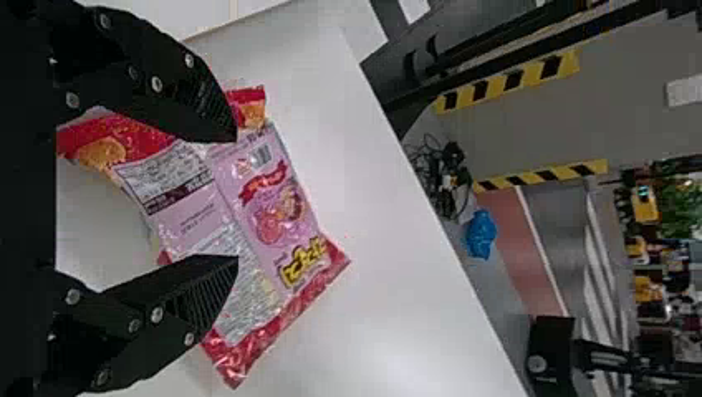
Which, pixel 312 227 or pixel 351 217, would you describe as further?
pixel 351 217

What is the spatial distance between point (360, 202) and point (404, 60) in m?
1.810

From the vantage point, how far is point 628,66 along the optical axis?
1679 millimetres

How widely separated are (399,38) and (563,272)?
3.550 meters

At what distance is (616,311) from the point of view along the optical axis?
6.861 meters

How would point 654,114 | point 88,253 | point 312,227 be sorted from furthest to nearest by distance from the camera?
point 654,114 > point 312,227 > point 88,253

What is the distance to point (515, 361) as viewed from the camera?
8.849 feet

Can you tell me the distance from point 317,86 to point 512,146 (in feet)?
6.505

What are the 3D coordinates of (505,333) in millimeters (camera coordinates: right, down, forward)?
(1095, 1003, 2628)

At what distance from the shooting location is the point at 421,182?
6.576ft

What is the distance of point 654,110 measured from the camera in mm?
1718

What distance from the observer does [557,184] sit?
4.558 m

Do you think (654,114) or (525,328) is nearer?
(654,114)

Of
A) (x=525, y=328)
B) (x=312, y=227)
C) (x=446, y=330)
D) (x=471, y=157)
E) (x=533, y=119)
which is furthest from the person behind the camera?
(x=525, y=328)

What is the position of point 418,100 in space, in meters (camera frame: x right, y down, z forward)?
(0.248, -0.392, 1.450)

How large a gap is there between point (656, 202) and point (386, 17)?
938.9 centimetres

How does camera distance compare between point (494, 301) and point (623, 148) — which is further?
point (494, 301)

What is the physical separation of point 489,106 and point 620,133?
67.1 centimetres

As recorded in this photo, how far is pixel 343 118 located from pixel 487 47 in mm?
1770

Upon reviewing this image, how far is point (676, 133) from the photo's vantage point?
5.671 feet

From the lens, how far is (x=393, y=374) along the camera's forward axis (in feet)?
1.628

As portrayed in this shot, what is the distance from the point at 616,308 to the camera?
271.77 inches

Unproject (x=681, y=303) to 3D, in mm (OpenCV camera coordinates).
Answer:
(7700, 2533, 8470)
